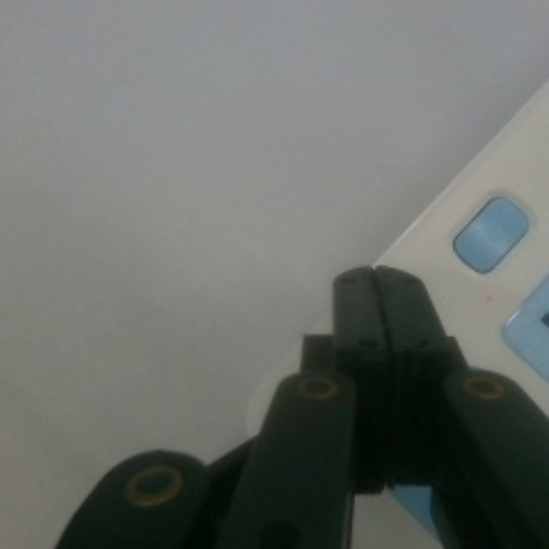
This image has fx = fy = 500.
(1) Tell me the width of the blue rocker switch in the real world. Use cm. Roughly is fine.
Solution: 1
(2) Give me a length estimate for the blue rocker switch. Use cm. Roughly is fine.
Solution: 2
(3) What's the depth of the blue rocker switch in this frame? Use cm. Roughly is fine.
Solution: 12
